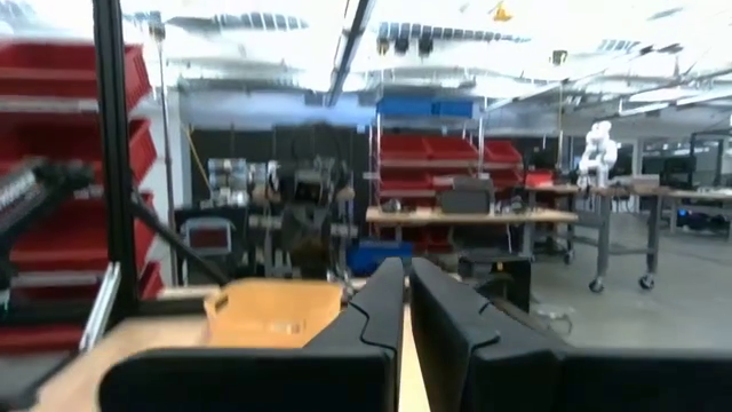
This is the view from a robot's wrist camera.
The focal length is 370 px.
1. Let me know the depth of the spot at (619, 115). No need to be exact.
I'd estimate 5.3 metres.
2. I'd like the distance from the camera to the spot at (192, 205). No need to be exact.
It's 2.6 metres away.
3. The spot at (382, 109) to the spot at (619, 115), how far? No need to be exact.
They're about 3.8 metres apart.
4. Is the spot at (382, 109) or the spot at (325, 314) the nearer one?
Pretty sure it's the spot at (325, 314).
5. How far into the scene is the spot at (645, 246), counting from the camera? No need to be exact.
That's 3.7 metres.
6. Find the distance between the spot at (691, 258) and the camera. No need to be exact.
Depth: 4.9 metres.
